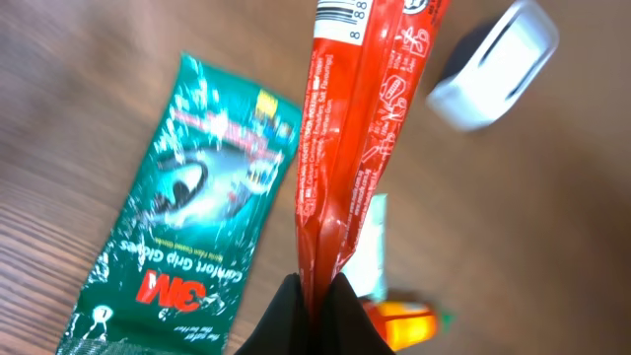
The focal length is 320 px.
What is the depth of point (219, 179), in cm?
31.2
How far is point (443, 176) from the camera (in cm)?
45.0
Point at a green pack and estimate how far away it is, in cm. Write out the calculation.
Pixel: (156, 307)
Edge pixels: (124, 205), (251, 258)
Span in the image = √((251 − 124)² + (258 − 205)²) = 138 px
Physical span ≈ 12.8 cm
Depth = focal length × physical span ÷ span in the image = 320 × 12.8 ÷ 138 = 29.7 cm
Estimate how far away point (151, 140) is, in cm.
30.4
